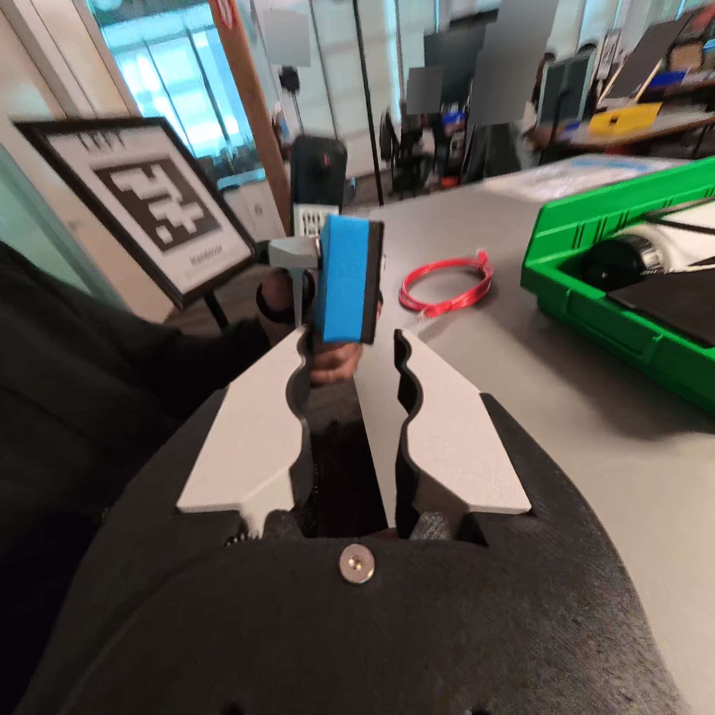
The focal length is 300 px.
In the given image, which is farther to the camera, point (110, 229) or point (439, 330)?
point (110, 229)

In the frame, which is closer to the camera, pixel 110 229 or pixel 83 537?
pixel 83 537

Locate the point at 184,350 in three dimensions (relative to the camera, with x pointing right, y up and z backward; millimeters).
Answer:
(-195, 8, -337)

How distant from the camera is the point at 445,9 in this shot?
4.696 meters

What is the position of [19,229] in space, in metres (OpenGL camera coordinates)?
(-1.923, 0.729, -1.705)

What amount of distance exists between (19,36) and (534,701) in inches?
145.43

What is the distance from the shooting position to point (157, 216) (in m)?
0.528

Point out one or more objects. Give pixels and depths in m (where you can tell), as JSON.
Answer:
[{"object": "green bin", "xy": [619, 270], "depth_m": 0.265}, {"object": "block", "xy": [344, 278], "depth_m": 0.119}, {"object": "coiled red cable", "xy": [445, 286]}, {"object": "grey table", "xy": [503, 387], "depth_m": 0.252}]

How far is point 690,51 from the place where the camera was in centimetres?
331.6

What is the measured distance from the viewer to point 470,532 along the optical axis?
64mm

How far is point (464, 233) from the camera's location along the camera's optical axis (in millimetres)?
537

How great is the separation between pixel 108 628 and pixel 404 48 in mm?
7138

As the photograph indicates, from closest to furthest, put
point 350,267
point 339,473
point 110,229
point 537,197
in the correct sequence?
point 350,267 → point 339,473 → point 110,229 → point 537,197

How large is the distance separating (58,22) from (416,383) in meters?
4.205

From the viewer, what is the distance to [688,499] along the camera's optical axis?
6.52 inches

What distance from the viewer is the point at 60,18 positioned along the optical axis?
2405 mm

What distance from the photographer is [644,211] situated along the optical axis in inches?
11.68

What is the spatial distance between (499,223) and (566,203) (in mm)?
284
